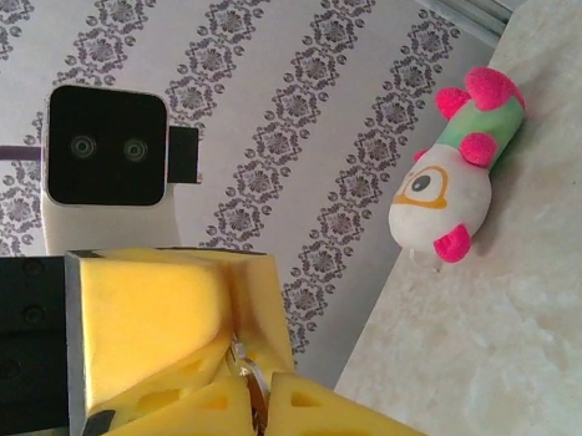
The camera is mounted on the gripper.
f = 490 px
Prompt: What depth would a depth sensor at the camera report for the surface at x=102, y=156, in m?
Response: 0.17

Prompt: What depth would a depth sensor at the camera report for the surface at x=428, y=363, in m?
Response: 0.48

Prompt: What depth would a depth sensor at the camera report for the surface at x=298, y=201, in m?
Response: 0.70

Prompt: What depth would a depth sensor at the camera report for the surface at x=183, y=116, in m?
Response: 0.66

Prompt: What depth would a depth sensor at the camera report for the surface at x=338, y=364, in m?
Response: 0.71

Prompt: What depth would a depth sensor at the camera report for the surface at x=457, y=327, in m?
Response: 0.47

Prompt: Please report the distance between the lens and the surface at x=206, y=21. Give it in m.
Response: 0.66

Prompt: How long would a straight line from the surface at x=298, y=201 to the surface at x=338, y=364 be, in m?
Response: 0.24

